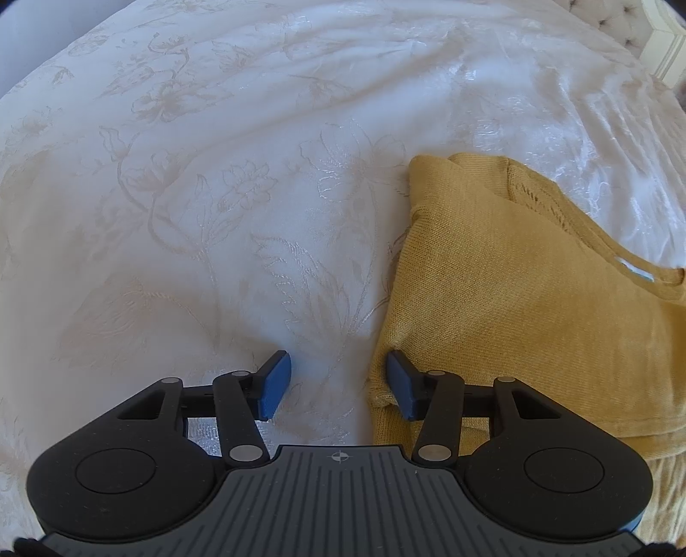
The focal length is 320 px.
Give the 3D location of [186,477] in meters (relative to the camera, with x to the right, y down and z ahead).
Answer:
(-0.030, 0.038, 0.049)

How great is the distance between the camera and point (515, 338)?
14.6 cm

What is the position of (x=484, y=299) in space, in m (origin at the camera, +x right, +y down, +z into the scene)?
(0.074, 0.007, 0.151)

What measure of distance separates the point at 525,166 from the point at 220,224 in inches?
8.11

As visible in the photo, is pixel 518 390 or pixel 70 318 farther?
pixel 70 318

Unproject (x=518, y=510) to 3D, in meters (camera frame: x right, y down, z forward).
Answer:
(0.032, 0.040, 0.040)

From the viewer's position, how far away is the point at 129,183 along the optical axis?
0.537 ft

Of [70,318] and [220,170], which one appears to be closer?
[70,318]

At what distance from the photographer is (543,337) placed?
0.484ft

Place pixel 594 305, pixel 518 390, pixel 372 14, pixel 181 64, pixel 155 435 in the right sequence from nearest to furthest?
pixel 155 435 < pixel 518 390 < pixel 594 305 < pixel 181 64 < pixel 372 14

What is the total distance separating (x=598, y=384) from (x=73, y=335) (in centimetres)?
30.2

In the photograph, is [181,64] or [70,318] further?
[181,64]

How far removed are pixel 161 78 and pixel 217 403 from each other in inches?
11.30

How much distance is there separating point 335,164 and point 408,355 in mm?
118

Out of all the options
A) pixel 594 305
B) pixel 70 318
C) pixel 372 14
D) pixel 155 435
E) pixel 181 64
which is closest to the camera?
pixel 155 435

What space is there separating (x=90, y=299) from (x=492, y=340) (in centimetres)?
21.1

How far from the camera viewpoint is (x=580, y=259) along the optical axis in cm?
16.8

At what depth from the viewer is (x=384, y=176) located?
0.602 feet

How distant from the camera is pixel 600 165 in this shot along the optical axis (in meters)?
0.229

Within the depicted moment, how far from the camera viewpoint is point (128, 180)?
165 millimetres

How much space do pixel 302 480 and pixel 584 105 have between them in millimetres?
533

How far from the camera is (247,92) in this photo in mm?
206

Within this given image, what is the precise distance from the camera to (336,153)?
7.34 inches
